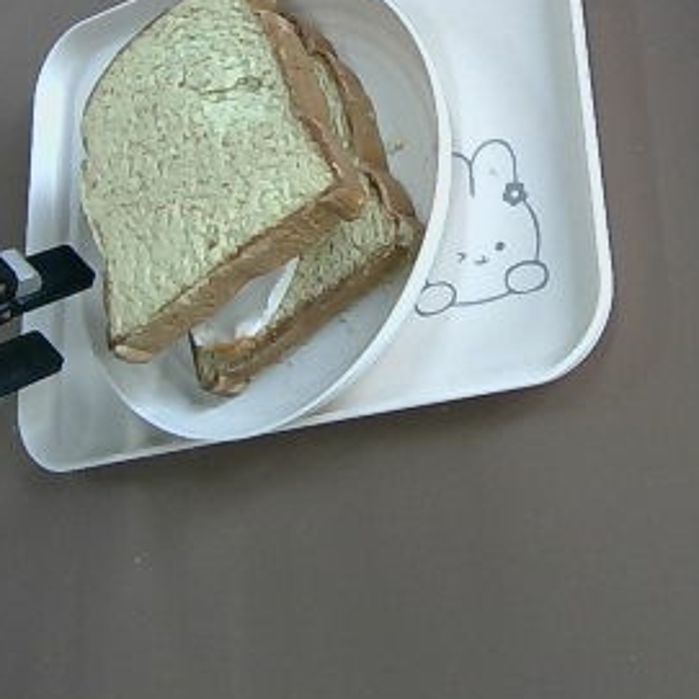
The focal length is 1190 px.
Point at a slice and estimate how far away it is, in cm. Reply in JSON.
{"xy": [217, 166], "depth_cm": 46.3}
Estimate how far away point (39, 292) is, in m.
0.468
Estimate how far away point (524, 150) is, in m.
0.455
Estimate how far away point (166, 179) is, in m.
0.475
